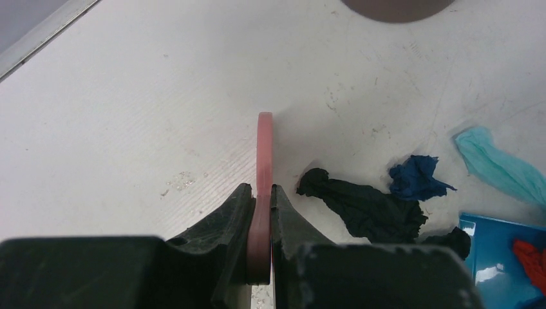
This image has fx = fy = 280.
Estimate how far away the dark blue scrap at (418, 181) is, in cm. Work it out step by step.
Physical span ≈ 4.2 cm
Edges: (406, 161), (428, 198)
Apparent span = sqrt((428 - 406)^2 + (198 - 161)^2) = 43 px
Distance = focal length * physical span / apparent span = 280 * 4.2 / 43 = 27.3 cm
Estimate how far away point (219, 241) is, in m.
0.074
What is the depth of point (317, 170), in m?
0.280
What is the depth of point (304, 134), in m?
0.285
